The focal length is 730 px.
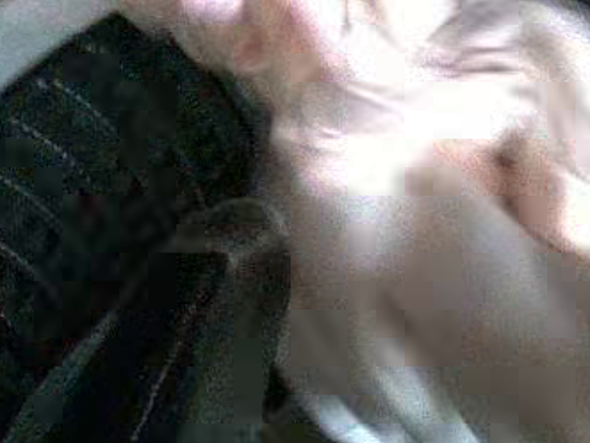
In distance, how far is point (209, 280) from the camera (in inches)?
3.07

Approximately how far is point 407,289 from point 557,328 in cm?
2.6

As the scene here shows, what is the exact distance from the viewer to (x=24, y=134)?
0.456 metres

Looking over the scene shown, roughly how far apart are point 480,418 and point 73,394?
0.060 meters

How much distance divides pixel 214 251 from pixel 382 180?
0.059m

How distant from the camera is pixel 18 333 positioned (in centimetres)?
49.2

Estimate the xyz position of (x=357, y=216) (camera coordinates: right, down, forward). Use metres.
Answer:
(0.012, -0.001, 0.130)

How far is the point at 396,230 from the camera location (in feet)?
0.412

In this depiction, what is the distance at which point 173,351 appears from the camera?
0.070 meters

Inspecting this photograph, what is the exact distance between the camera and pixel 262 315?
93 millimetres

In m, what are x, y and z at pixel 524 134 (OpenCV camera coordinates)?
(0.047, -0.017, 0.139)

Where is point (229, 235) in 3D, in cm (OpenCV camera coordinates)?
(-0.8, 0.2, 8.8)

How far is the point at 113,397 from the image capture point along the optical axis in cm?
6.6

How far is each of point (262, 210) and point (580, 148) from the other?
0.228 feet

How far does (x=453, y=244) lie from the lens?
4.63 inches

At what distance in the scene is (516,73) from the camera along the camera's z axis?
0.148 m
